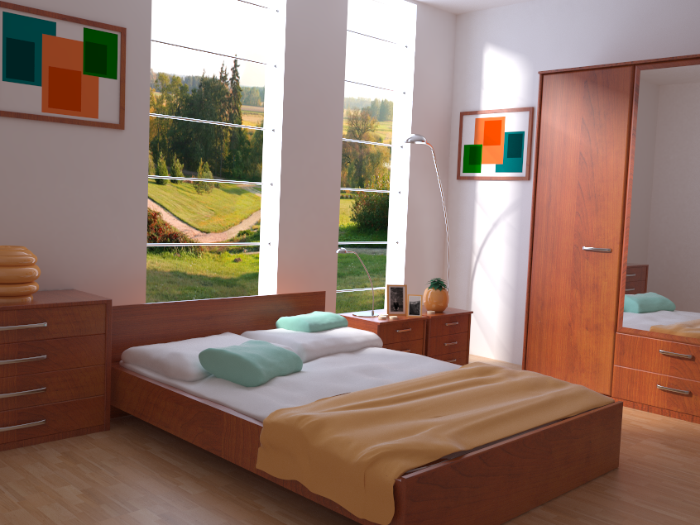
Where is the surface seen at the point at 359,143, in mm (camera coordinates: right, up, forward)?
(95, 1171, 7210)

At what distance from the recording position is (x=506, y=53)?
17.4 feet

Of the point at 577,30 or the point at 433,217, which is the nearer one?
the point at 577,30

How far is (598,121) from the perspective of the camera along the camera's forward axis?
14.1 ft

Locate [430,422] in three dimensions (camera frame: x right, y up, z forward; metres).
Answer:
(0.29, -0.58, 2.65)

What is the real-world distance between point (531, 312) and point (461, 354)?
0.55 m

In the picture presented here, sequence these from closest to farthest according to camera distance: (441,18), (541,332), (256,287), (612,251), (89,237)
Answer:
(89,237)
(612,251)
(541,332)
(441,18)
(256,287)

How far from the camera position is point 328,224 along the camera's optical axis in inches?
192

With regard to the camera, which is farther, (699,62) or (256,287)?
(256,287)

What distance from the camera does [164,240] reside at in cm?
636

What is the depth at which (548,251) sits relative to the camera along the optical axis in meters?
4.57

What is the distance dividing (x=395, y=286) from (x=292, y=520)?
221 centimetres

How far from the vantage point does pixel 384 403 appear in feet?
9.44

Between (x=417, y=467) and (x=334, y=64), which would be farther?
(x=334, y=64)

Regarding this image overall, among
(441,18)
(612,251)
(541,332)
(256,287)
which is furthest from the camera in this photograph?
(256,287)

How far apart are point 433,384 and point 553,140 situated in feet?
6.76

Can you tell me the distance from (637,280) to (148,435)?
276 cm

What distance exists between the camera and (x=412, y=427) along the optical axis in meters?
2.60

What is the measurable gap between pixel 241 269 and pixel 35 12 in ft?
11.7

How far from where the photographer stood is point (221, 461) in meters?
3.12

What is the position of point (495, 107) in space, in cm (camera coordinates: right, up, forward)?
(107, 114, 538)

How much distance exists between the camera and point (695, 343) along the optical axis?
155 inches

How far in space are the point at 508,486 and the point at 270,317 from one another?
80.4 inches
